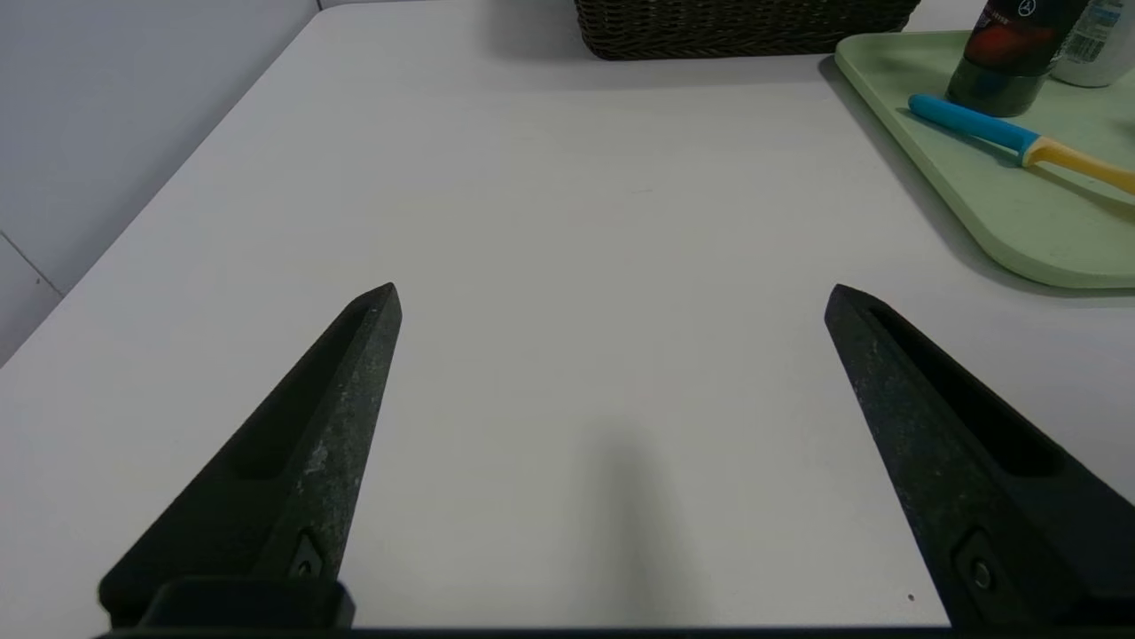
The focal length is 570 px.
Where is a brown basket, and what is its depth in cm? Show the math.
Pixel: (636, 29)
Edge pixels: (581, 29), (899, 29)
Span in pixels = 899 − 581 = 318 px
Actual span ≈ 23.0 cm
Distance from the camera = focal length × actual span ÷ span in pixels = 570 × 23.0 ÷ 318 = 41.2 cm
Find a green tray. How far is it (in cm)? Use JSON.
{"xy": [1046, 218], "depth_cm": 27.6}
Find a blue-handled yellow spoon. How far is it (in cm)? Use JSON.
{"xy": [1038, 149], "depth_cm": 29.4}
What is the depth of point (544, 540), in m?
0.181
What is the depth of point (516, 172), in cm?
32.9
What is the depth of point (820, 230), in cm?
28.0
